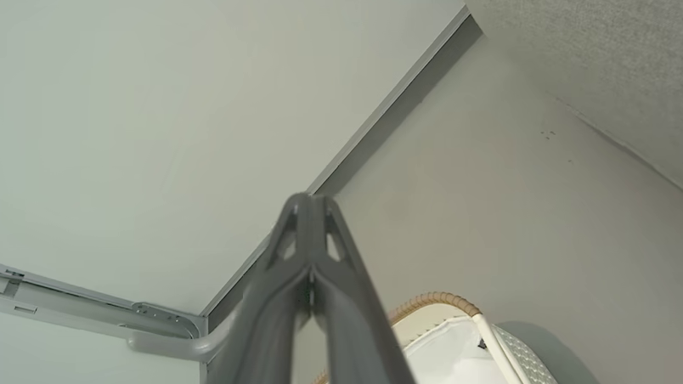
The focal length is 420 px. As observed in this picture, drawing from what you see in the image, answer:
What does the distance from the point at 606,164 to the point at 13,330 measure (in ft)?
3.321

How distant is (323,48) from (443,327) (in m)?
0.498

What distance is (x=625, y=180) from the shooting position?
0.529 m

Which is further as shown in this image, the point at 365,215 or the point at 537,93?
the point at 365,215

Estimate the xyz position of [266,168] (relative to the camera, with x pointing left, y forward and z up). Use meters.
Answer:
(0.155, 0.852, 0.050)

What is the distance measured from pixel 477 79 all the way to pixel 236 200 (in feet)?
1.741

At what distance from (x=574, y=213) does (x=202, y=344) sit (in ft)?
2.644

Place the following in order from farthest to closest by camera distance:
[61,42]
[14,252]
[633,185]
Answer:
1. [14,252]
2. [61,42]
3. [633,185]

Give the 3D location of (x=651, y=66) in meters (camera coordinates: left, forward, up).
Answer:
(-0.173, 0.246, 0.070)

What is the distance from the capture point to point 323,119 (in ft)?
2.674

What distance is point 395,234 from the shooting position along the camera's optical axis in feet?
2.582

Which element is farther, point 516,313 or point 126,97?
point 126,97

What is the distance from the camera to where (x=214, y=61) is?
698mm

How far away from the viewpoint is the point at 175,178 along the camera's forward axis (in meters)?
0.814

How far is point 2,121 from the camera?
0.649m

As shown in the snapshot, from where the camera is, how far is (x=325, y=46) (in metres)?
0.731

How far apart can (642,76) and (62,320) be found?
0.984 metres

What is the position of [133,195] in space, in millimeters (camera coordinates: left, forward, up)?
(424, 814, -6)

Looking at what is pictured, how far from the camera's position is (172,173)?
805 millimetres

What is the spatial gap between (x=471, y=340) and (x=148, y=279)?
2.560ft

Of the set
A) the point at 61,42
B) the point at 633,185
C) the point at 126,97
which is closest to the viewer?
the point at 633,185

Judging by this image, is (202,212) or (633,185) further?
(202,212)

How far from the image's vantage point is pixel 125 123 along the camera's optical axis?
0.720 meters
